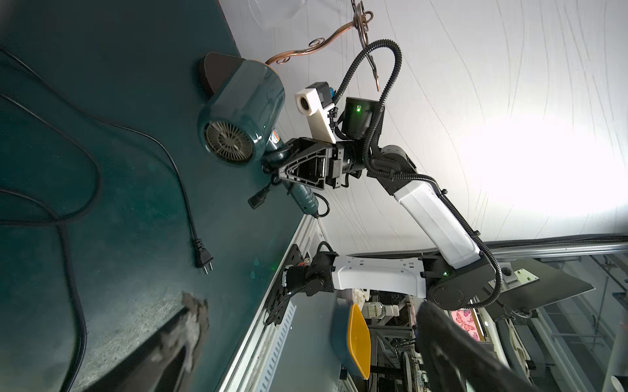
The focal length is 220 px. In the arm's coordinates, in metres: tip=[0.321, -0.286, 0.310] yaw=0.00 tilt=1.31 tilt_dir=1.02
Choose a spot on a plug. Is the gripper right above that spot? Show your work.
Plug: pixel (203, 257)
Spot straight below the gripper: (39, 316)
Error right in the picture ≈ 0.161 m
Error up in the picture ≈ 0.083 m
Picture right, in the arm's axes = (cos(yaw), sin(yaw)) = (cos(0.00), sin(0.00)) = (1.000, 0.000)
Picture up, in the arm's axes = (-sin(yaw), cos(yaw)) = (0.000, 1.000)
Move = error right × picture right + error up × picture up = 0.161 × (1.000, 0.000) + 0.083 × (0.000, 1.000) = (0.161, 0.083) m
Goal = tip + move = (0.321, -0.286) + (0.161, 0.083) = (0.482, -0.203) m
Length of the move = √(0.161² + 0.083²) = 0.181 m
Lined up (within 0.02 m)? 0.181 ≥ 0.02, so no
